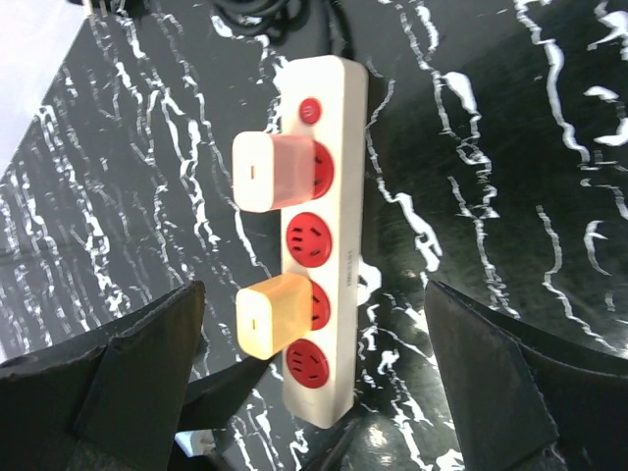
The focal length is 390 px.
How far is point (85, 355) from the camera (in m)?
0.078
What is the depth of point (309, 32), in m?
0.256
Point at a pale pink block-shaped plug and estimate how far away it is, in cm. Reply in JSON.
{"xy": [273, 164], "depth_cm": 20.1}
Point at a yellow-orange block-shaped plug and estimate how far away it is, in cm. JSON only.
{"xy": [273, 308], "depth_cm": 22.6}
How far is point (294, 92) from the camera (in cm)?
23.4
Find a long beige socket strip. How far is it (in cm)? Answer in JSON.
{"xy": [330, 78], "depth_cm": 21.8}
